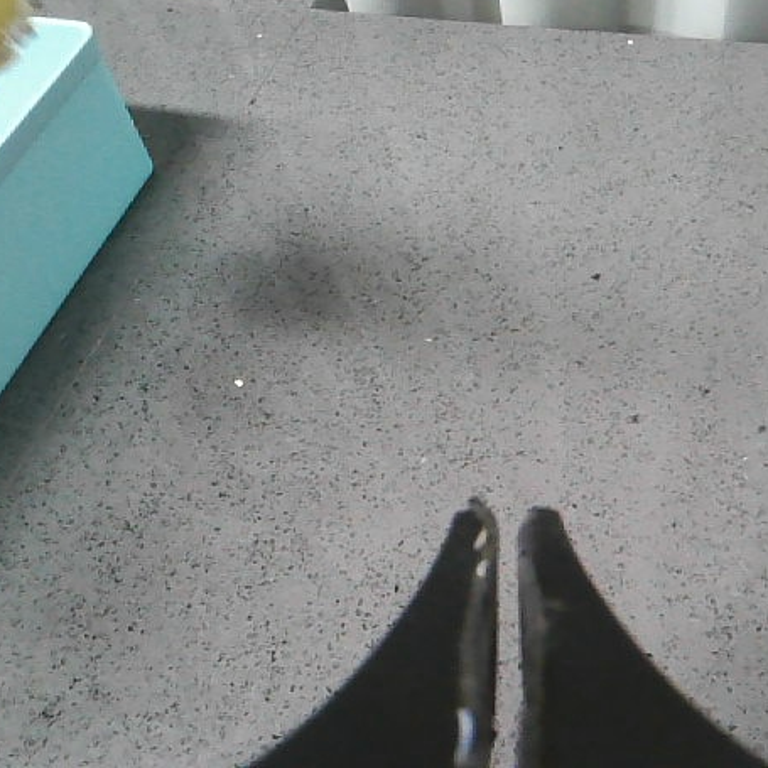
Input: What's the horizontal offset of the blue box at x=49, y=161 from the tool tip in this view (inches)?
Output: 9.3 inches to the left.
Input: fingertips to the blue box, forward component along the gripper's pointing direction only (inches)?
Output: 14.3 inches.
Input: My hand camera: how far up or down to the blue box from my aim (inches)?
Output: 0.2 inches up.
